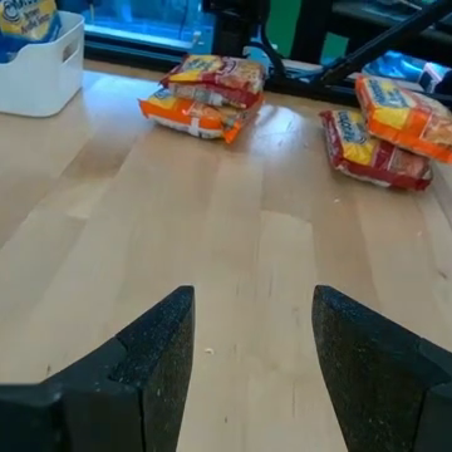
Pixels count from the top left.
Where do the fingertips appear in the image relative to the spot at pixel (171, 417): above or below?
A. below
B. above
B
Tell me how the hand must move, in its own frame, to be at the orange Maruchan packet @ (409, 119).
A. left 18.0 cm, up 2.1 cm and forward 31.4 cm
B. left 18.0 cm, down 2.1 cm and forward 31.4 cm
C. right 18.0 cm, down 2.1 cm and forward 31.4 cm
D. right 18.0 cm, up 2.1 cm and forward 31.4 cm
D
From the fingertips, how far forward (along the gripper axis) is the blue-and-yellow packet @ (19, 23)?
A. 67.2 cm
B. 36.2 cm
B
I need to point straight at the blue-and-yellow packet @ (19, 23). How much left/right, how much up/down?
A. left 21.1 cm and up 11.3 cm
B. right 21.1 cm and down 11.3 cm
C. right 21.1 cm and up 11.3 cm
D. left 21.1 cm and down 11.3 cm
A
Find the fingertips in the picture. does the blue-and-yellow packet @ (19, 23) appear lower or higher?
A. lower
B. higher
B
